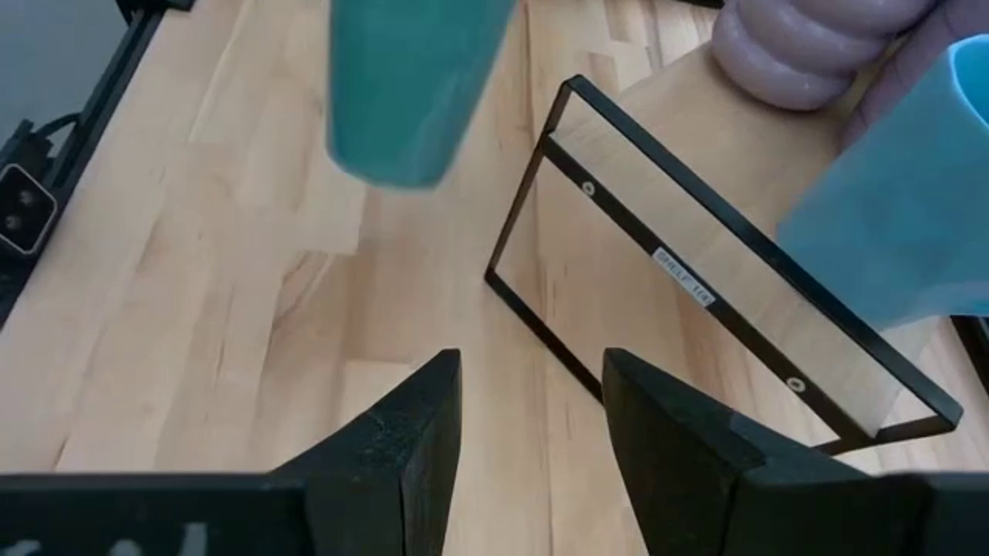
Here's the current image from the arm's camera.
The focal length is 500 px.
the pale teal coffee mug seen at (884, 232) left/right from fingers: Right by 14.2 cm
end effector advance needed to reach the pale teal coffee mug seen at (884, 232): 9.2 cm
